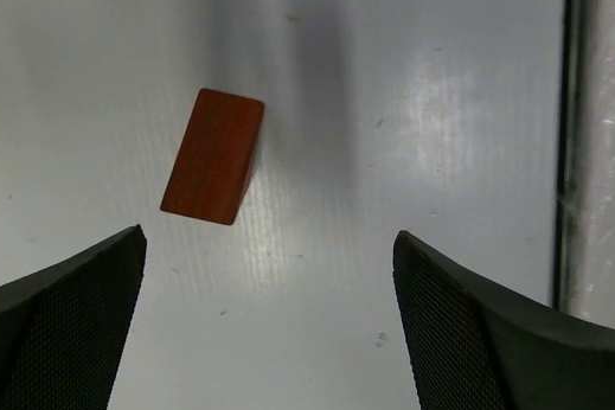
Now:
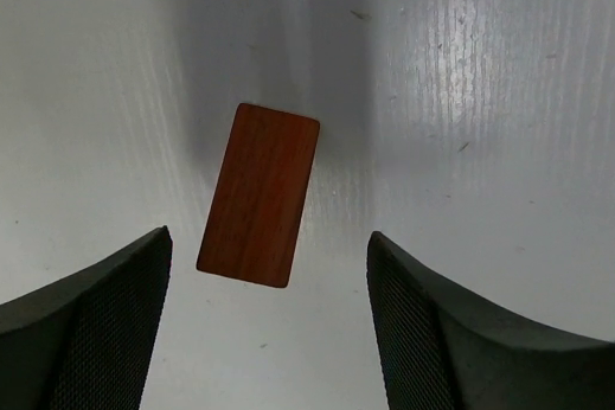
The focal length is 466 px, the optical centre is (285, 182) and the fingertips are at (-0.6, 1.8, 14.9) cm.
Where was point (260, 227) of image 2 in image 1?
[213, 178]
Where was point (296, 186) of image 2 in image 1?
[243, 150]
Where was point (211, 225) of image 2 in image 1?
[174, 176]
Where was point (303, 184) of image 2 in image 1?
[249, 148]
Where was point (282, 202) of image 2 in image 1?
[231, 160]
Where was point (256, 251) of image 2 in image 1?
[209, 196]
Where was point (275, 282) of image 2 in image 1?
[224, 220]
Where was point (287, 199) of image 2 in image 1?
[235, 159]
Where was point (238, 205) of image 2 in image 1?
[196, 162]
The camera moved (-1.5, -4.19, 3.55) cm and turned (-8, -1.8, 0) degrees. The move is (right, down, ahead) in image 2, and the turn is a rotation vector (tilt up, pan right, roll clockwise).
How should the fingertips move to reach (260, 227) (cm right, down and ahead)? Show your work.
Same point in image 1: (213, 178)
Lens distortion: small
Without the rotation = (213, 178) rotated by (8, 1.8, 0) degrees = (227, 113)
Parallax in y = 113 - 227 = -114 px
Pixels from centre = 113 - 182 = -69 px
Depth = (focal length × move down - pixels from centre × move ahead) / parallax = (466 × (-4.19) - (-69) × 3.55) / (-114) = (-1952.54 - (-244.95)) / (-114) = -1707.59 / (-114) = 15.0 cm
Right of the camera = (x - centre x) × depth / focal length = (260 - 285) × 15.0 / 466 = -0.8 cm
Down from the camera = (y - centre y) × depth / focal length = (227 - 182) × 15.0 / 466 = 1.4 cm
From the fingertips = (right, down, depth) - fingertips = (-0.8, 1.4, 15.0) - (-0.6, 1.8, 14.9) = (-0.2, -0.4, 0.1) cm
Would closing now pinch that exact spot? yes
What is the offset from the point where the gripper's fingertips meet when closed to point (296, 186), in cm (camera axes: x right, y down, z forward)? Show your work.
Same point in image 1: (243, 150)
Lens distortion: small
Without the rotation = (243, 150) rotated by (8, 1.8, 0) degrees = (257, 84)
Parallax in y = 84 - 186 = -102 px
Pixels from centre = 84 - 182 = -98 px
Depth = (focal length × move down - pixels from centre × move ahead) / parallax = (466 × (-4.19) - (-98) × 3.55) / (-102) = (-1952.54 - (-347.9)) / (-102) = -1604.64 / (-102) = 15.7 cm
Right of the camera = (x - centre x) × depth / focal length = (296 - 285) × 15.7 / 466 = 0.4 cm
Down from the camera = (y - centre y) × depth / focal length = (186 - 182) × 15.7 / 466 = 0.1 cm
From the fingertips = (right, down, depth) - fingertips = (0.4, 0.1, 15.7) - (-0.6, 1.8, 14.9) = (1.0, -1.7, 0.8) cm
Would closing now pinch that exact spot? no
